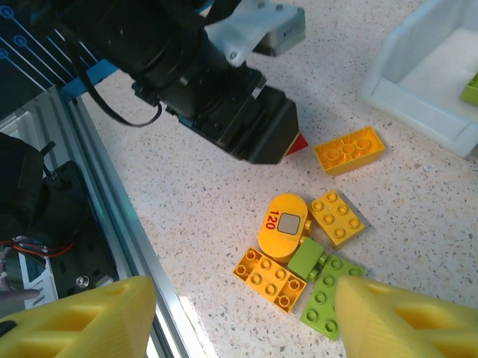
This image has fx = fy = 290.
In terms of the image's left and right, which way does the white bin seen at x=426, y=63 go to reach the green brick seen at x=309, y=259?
left
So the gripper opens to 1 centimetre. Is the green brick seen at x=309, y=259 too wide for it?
yes
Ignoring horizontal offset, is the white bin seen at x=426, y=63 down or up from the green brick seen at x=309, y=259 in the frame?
up
